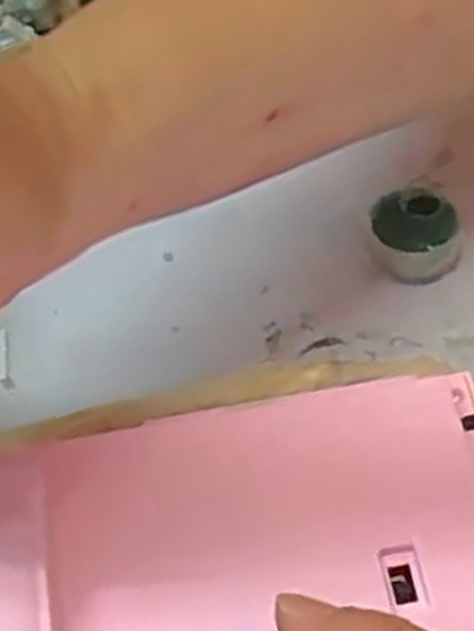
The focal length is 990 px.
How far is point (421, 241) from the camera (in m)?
0.341
